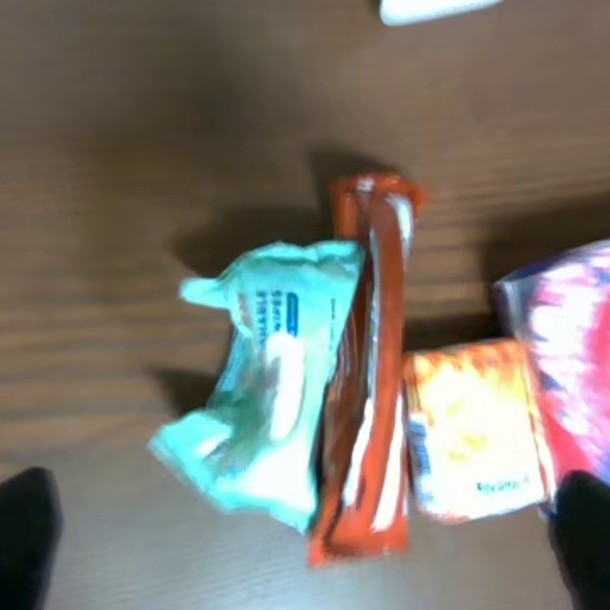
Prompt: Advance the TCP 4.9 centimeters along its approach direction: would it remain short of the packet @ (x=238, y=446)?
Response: Yes.

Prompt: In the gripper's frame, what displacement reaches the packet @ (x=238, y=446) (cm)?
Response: 2.4 to the left / 7.2 down / 9.9 forward

